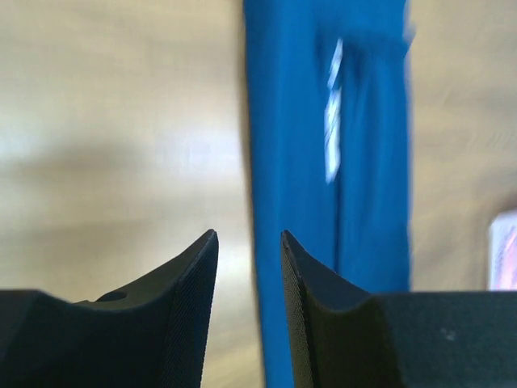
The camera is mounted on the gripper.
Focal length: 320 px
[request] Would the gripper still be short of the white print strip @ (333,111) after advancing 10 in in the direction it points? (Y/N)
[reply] N
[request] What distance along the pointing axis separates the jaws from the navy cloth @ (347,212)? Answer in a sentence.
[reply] I'd say 4.3 in.
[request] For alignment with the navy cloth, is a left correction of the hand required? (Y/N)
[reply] N
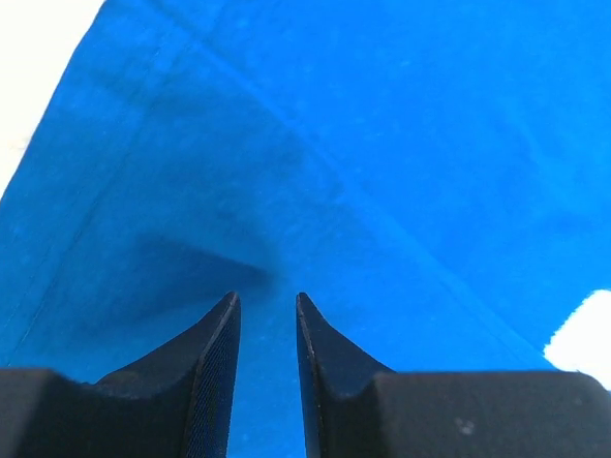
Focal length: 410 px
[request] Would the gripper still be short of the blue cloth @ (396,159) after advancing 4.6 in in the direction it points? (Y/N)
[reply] N
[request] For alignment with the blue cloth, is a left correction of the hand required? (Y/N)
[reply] N
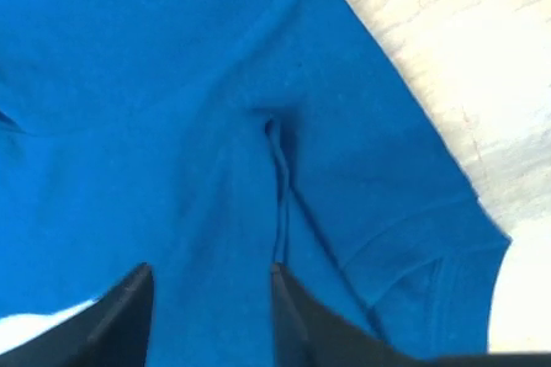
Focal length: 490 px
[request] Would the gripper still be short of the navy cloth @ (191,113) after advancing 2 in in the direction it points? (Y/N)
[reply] Y
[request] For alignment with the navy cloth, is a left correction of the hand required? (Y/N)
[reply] Y
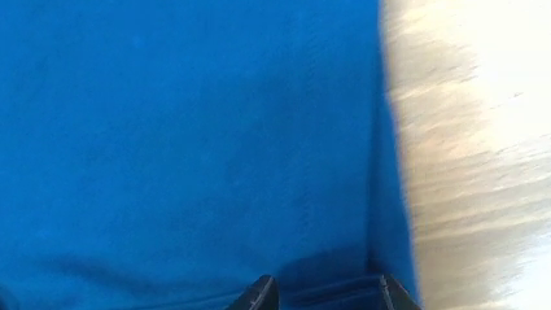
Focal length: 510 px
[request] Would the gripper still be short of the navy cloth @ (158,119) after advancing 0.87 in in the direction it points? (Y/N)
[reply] Y
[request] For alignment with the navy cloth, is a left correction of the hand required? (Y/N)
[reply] Y
